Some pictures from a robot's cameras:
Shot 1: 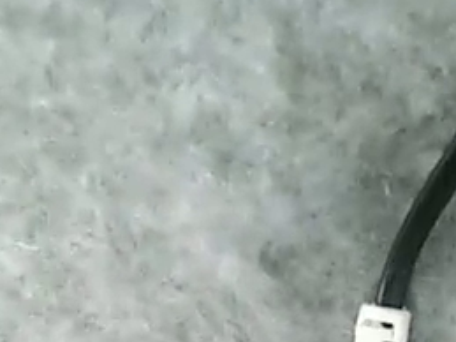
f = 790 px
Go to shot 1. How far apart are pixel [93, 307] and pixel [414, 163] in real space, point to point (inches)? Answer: about 2.8 in
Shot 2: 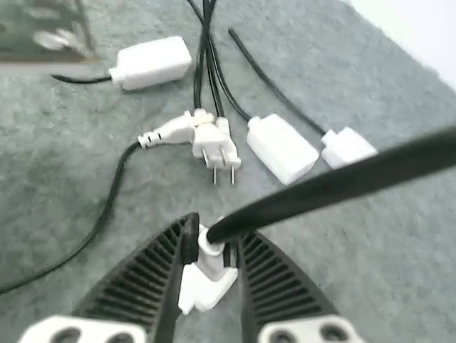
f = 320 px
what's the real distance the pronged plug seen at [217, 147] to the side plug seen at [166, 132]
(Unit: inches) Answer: about 1.4 in
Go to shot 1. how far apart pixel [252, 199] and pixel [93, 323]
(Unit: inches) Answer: about 1.7 in
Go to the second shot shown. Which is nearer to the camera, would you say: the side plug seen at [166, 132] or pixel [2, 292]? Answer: pixel [2, 292]
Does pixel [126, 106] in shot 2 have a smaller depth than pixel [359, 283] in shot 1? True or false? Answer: false
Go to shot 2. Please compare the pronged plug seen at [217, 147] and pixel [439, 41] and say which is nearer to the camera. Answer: the pronged plug seen at [217, 147]
